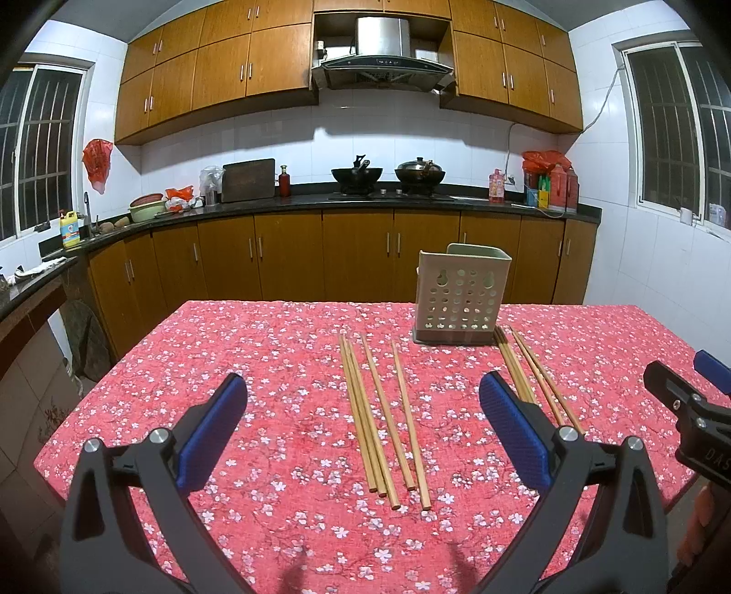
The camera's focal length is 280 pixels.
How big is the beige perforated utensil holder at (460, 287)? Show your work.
Real span ≈ 15.5 cm
Edge pixels: (459, 344), (466, 244)
Span in pixels = √((466 − 459)² + (344 − 244)²) = 100 px
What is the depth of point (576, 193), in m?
1.578
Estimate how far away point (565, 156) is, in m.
1.668
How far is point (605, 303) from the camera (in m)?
1.444
